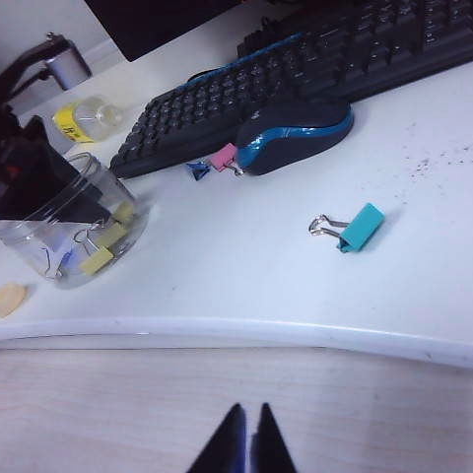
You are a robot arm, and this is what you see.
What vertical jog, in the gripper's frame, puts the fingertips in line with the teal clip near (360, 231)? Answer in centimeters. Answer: The gripper's vertical error to the teal clip near (360, 231), expressed in its own frame, is 3.7 centimeters down.
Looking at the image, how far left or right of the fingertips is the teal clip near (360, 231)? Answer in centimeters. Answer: Maybe 3.9 centimeters right.
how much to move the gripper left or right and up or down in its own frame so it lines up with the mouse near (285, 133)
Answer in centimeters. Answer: Aligning the claw with the mouse near (285, 133) in the tool frame takes 0.4 centimeters left and 2.6 centimeters down.
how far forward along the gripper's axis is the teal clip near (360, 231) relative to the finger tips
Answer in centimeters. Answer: 13.6 centimeters in the pointing direction.
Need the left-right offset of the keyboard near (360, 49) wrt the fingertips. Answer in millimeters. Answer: 55 millimeters right to line up with the keyboard near (360, 49).
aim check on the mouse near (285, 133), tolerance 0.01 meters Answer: No.
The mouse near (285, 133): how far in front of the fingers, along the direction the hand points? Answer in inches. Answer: Around 10.0 inches to go.
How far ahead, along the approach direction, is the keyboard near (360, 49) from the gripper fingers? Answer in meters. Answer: Looks like 0.343 meters.
